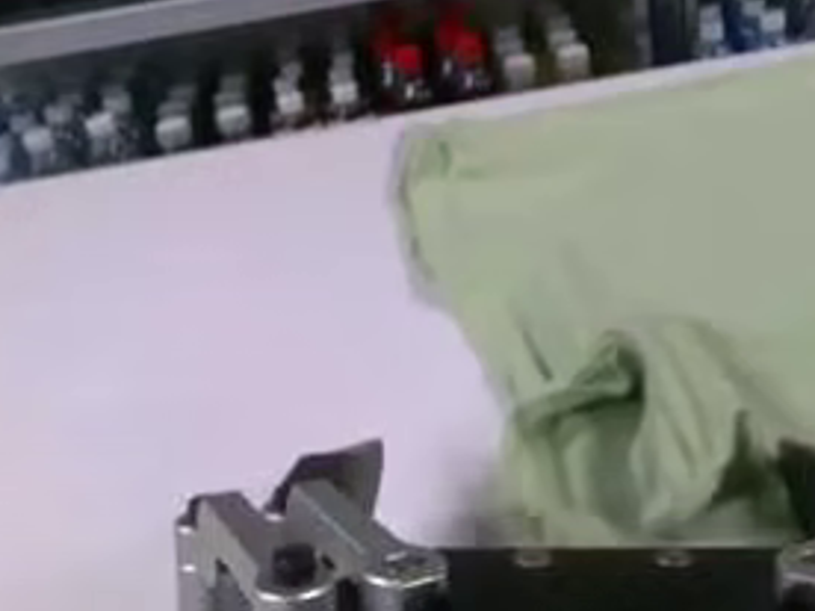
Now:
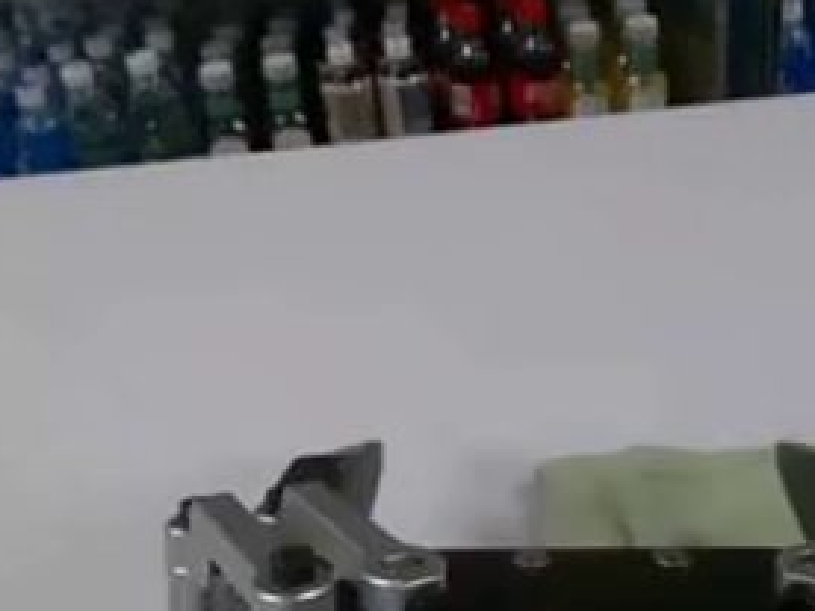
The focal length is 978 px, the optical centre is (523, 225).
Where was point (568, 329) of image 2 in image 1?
[463, 258]
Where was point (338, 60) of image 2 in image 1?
[288, 108]
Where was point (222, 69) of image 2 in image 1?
[178, 125]
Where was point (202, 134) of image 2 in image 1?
hidden
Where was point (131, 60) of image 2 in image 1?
[90, 123]
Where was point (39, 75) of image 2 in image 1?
[2, 144]
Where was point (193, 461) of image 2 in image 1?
[145, 381]
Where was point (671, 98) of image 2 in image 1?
hidden
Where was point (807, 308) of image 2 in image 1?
[665, 225]
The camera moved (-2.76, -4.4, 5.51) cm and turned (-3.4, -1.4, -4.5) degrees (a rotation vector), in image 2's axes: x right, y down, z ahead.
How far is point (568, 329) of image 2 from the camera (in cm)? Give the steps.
Match in image 1: (463, 258)
Lens distortion: small
Corrected for the turn = (463, 258) rotated by (3.4, 1.4, 4.5) degrees = (487, 196)
Parallax in y = 196 - 329 = -133 px
Pixels from centre = 196 - 225 = -29 px
Depth = (focal length · move down - pixels from centre · move ahead) / parallax = (978 · (-4.4) - (-29) · 5.51) / (-133) = (-4303.2 - (-159.79)) / (-133) = -4143.41 / (-133) = 31.2 cm
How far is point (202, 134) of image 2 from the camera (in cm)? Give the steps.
Match in image 1: hidden, so can't triangulate
Estimated depth ≈ 115.0 cm
